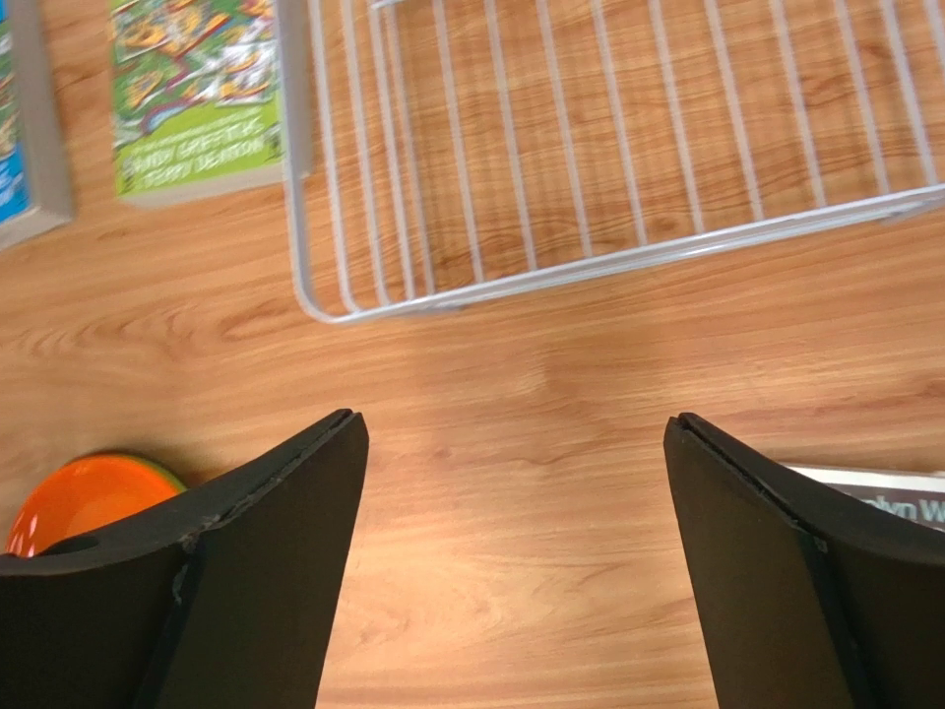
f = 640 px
* **L/R of the orange round plate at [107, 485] w.r.t. gripper:** Left
* **axial distance tip to the orange round plate:** 0.108m
